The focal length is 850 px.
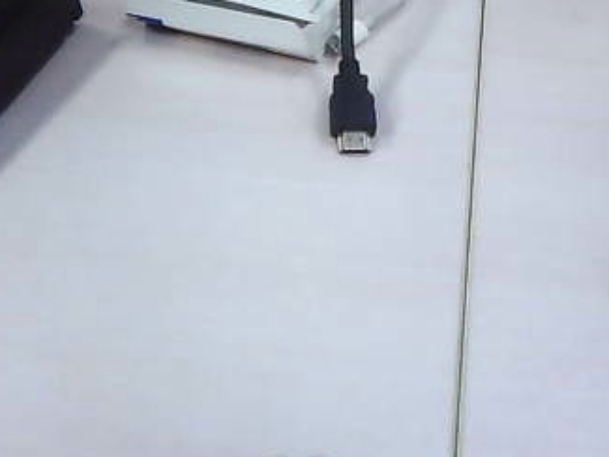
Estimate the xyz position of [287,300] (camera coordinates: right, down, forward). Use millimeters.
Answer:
(-6, 24, 296)

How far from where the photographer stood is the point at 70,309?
291 millimetres

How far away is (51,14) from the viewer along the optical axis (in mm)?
386

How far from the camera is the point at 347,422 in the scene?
261mm

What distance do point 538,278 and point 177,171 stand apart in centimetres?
14.6

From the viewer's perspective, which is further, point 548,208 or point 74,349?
point 548,208

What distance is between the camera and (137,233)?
0.317m

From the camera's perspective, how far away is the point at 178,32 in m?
0.417

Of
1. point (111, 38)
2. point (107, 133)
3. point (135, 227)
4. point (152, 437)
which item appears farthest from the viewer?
point (111, 38)

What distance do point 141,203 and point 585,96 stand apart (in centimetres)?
21.1

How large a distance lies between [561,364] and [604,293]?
0.127ft

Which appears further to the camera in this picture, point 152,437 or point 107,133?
point 107,133

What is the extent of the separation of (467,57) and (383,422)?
0.215 m

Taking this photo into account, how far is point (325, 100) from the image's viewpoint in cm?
38.2

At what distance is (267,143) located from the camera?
35.7 centimetres

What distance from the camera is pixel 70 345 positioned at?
0.281 metres

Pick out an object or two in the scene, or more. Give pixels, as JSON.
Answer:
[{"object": "dangling black cable plug", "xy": [353, 115]}]

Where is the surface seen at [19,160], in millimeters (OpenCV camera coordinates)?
(-111, -27, 345)
